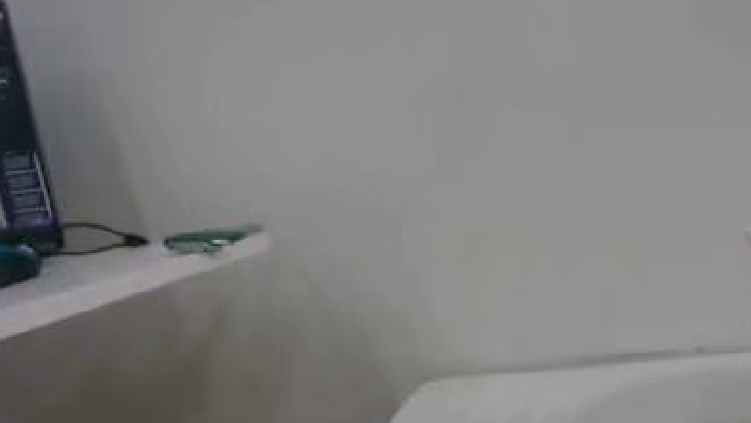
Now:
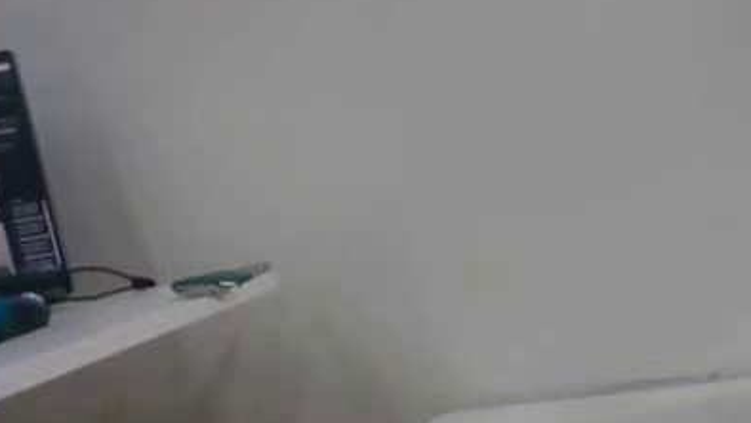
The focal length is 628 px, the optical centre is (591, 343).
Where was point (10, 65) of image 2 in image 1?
[3, 15]
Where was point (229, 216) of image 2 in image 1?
[222, 175]
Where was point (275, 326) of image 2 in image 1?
[267, 288]
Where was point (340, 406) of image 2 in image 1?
[330, 370]
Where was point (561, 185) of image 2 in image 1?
[555, 155]
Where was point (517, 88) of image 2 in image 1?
[514, 56]
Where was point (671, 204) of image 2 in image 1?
[664, 178]
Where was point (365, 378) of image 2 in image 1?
[355, 342]
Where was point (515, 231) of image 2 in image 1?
[508, 200]
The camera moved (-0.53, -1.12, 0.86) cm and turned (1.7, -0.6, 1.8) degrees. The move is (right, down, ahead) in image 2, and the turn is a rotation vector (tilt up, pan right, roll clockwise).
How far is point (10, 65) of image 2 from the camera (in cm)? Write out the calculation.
In image 1: (3, 15)
Lens distortion: small
Without the rotation = (3, 15) rotated by (-1.7, 0.6, -1.8) degrees = (14, 59)
Shift in y = 59 - 65 = -6 px, too small to triangulate
Depth by eye: about 63.3 cm
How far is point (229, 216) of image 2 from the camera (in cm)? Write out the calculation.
In image 1: (222, 175)
Lens distortion: small
Without the rotation = (222, 175) rotated by (-1.7, 0.6, -1.8) degrees = (229, 207)
Shift in y = 207 - 216 = -9 px, too small to triangulate
Depth by eye: about 72.5 cm
